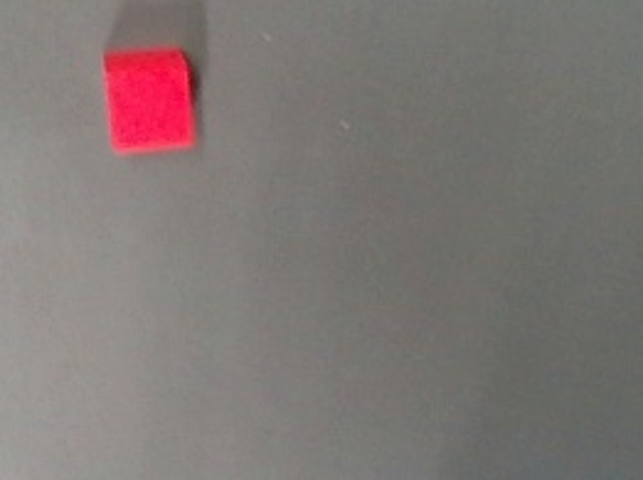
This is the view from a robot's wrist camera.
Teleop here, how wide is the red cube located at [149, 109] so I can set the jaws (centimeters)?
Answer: 3.4 centimeters
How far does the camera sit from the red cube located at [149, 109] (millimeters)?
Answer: 406 millimeters
